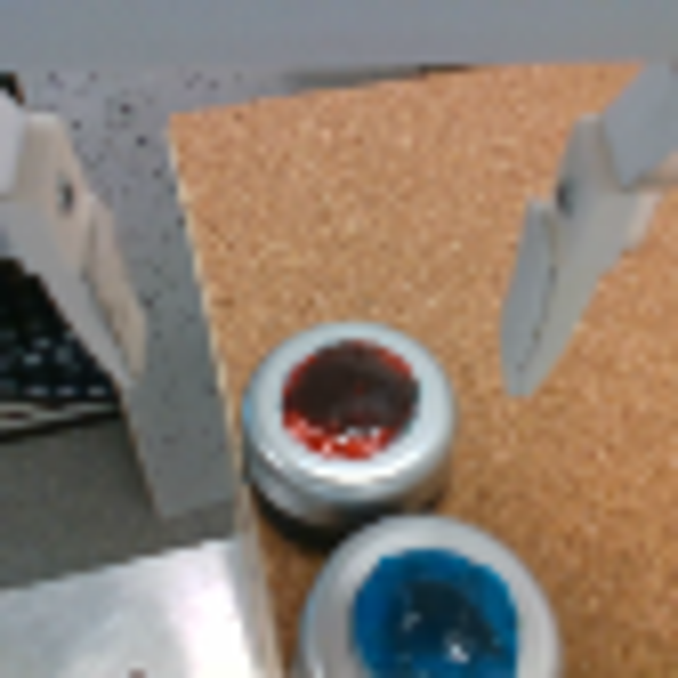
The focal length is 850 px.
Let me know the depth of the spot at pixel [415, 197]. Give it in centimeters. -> 37.3
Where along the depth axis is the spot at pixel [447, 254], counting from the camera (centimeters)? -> 35.2
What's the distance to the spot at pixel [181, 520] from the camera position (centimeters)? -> 158.9
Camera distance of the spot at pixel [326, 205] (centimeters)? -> 36.9
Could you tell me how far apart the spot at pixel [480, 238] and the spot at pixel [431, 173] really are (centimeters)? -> 4.5
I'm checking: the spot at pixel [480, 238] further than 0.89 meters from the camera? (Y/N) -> N.
